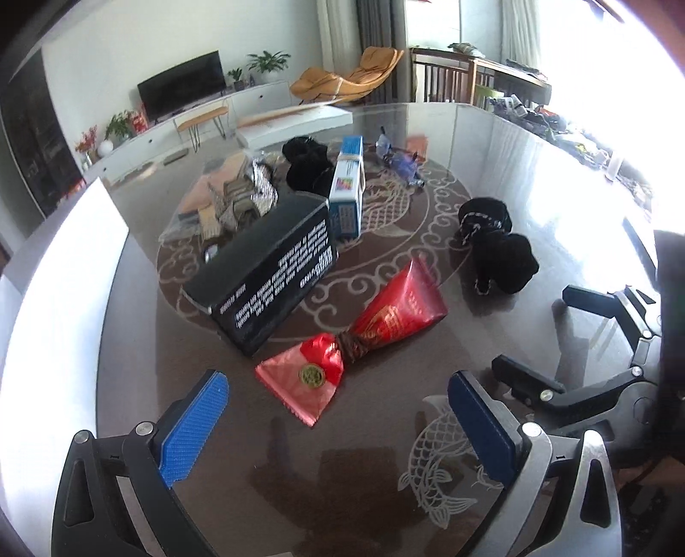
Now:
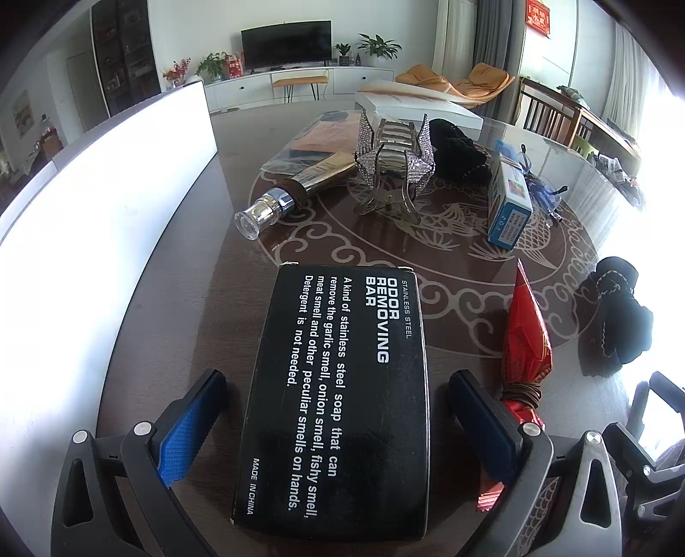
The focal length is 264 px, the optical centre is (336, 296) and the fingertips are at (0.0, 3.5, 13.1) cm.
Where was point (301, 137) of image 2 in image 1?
[186, 199]
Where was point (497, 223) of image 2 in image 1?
[334, 220]
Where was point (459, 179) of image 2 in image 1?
[314, 188]
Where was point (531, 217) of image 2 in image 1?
[388, 195]
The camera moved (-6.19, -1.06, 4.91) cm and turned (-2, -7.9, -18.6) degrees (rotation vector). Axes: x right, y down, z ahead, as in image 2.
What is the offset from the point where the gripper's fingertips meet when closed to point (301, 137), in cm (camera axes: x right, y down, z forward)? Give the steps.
Same point in image 1: (186, 199)
Lens distortion: too large to triangulate
Depth by eye ≈ 24.5 cm
Right of the camera ≈ -3.7 cm
Down from the camera ≈ -17.1 cm
From the fingertips = (right, down, depth) - fingertips = (-3.7, -17.1, 24.5) - (0.0, 3.5, 13.1) = (-3.7, -20.6, 11.4) cm
If I closed now, would that point be between the fingertips? no
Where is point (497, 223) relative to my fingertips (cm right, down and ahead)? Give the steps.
Same point in image 1: (334, 220)
Lens distortion: too large to triangulate
Depth by eye ≈ 14.6 cm
Right of the camera ≈ 10.7 cm
Down from the camera ≈ -4.8 cm
From the fingertips = (right, down, depth) - fingertips = (10.7, -4.8, 14.6) - (0.0, 3.5, 13.1) = (10.7, -8.3, 1.5) cm
If I closed now, would that point be between the fingertips? no
